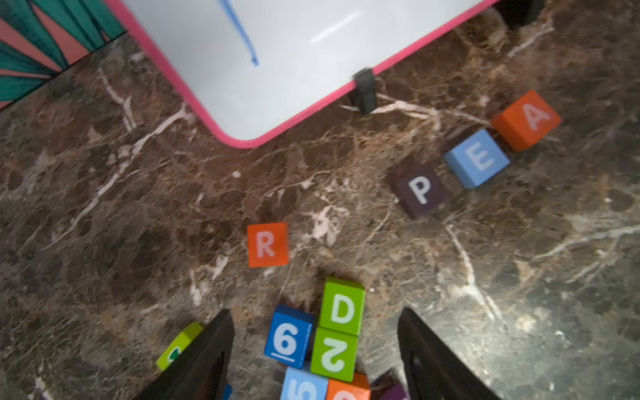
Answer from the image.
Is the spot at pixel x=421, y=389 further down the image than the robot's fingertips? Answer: Yes.
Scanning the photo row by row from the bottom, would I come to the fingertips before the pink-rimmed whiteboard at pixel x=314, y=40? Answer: Yes.
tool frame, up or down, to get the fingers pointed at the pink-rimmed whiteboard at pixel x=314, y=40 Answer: Up.
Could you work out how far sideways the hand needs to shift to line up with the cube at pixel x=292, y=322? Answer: Left 1.6 cm.
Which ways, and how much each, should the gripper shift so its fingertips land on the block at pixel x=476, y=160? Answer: Right 11.8 cm, then up 3.5 cm, then forward 9.4 cm.
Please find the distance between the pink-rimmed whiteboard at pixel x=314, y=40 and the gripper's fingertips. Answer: 14.6 cm.
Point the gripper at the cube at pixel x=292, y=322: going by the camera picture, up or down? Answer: Down.
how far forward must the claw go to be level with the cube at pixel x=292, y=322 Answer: 4.3 cm.
